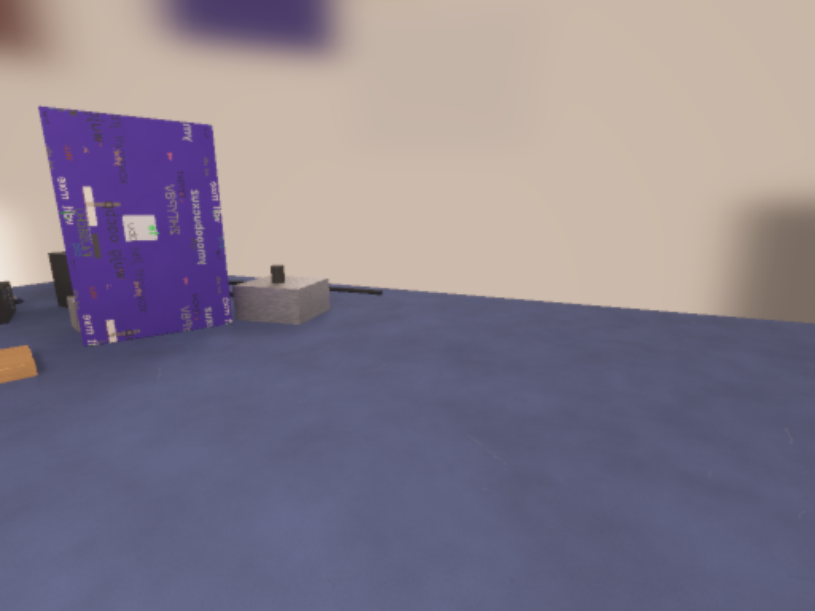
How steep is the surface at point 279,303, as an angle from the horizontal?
90°
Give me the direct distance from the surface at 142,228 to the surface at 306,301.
6.8 in
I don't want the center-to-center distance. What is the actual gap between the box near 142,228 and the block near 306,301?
0.3 in
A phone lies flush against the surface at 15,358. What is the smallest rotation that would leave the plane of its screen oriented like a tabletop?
1°
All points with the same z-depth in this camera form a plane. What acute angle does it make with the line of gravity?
13°
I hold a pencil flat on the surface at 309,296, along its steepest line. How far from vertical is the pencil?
0°
